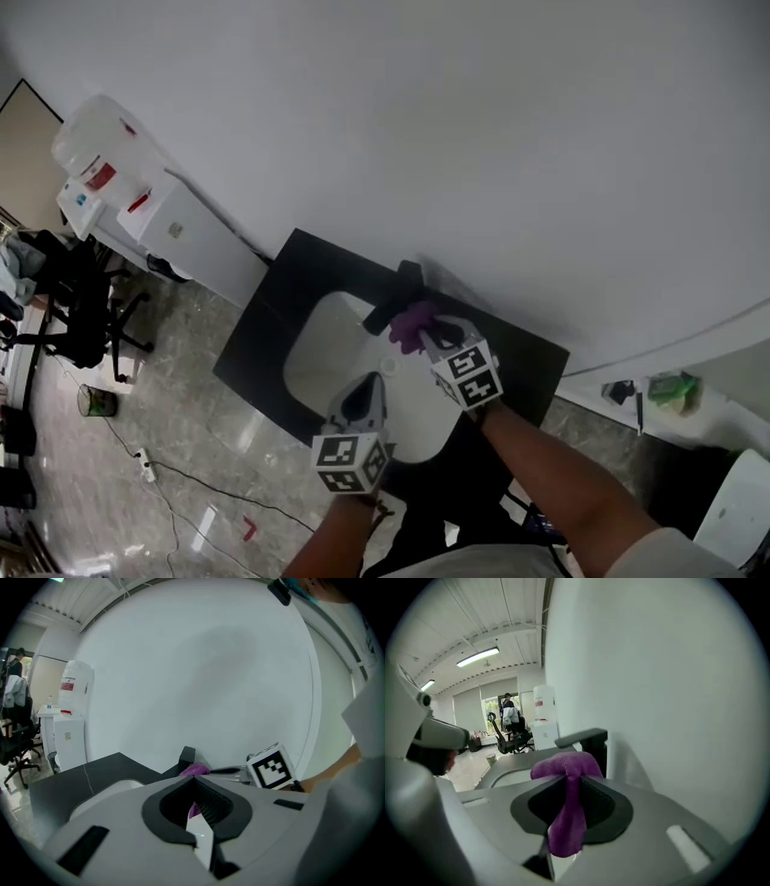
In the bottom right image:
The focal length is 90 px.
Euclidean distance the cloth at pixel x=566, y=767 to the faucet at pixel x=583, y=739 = 5.9 centimetres
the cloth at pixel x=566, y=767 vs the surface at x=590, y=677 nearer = The cloth at pixel x=566, y=767
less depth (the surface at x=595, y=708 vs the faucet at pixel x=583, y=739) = The faucet at pixel x=583, y=739
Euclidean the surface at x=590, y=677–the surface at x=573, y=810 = 29.7 centimetres
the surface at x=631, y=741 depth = 15.3 centimetres
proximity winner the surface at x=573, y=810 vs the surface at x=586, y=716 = The surface at x=573, y=810
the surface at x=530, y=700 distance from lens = 314.9 centimetres
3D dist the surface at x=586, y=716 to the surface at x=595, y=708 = 7.2 centimetres
